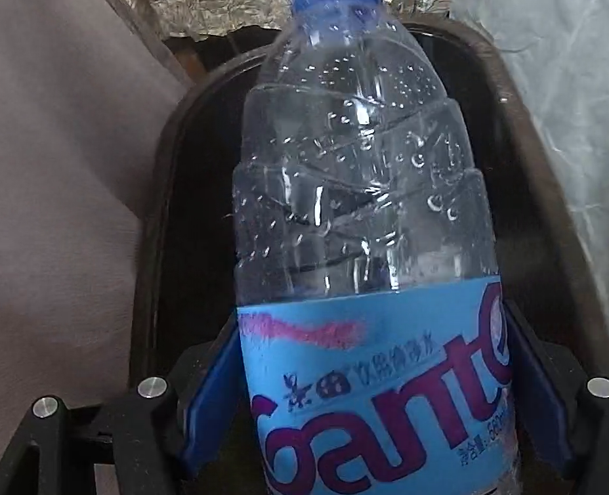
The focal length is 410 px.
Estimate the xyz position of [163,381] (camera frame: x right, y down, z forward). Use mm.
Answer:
(-32, 30, 84)

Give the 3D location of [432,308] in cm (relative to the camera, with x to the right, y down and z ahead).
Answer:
(2.5, 1.2, 7.6)

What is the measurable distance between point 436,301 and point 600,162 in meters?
0.294

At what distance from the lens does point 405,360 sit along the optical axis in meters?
0.074

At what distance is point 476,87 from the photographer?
0.646ft

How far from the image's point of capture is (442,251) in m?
0.081

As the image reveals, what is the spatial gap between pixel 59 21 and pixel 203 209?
151 mm

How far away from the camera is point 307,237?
0.276 ft

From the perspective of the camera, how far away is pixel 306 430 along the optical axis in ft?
0.250

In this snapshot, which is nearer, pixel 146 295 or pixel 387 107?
pixel 387 107

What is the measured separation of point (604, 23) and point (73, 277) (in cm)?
35.4

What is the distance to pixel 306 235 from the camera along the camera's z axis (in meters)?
0.084

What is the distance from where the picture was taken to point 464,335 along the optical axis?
7.7 centimetres

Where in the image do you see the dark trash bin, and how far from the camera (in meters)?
[160,199], 0.223 meters

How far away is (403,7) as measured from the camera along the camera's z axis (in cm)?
61.7

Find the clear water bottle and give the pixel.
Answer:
(370, 278)

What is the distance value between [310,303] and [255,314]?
0.015 meters

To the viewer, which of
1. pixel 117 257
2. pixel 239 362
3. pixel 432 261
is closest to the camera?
pixel 432 261

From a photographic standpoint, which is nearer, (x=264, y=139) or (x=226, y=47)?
(x=264, y=139)
